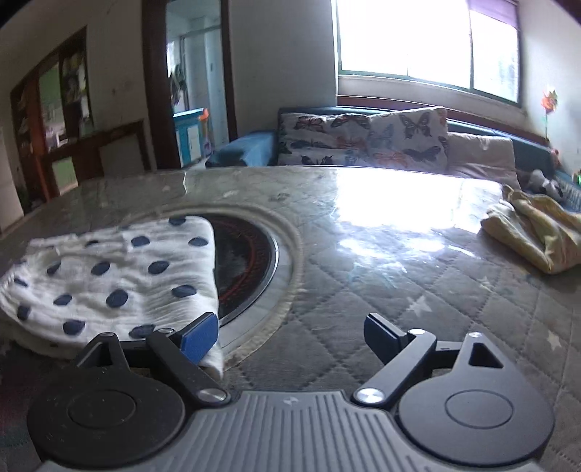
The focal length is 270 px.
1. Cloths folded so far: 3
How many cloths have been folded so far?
3 cloths
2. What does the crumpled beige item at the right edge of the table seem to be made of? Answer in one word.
Fabric
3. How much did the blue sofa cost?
The photo can't tell us the price of the sofa.
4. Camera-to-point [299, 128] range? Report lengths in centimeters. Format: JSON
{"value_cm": 180.2}
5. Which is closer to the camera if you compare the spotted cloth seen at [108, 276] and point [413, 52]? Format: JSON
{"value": "spotted cloth seen at [108, 276]"}
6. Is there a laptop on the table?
No, there is no laptop on the table.
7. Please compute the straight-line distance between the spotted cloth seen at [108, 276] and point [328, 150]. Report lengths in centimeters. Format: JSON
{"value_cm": 172.4}
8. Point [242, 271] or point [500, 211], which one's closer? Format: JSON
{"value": "point [242, 271]"}
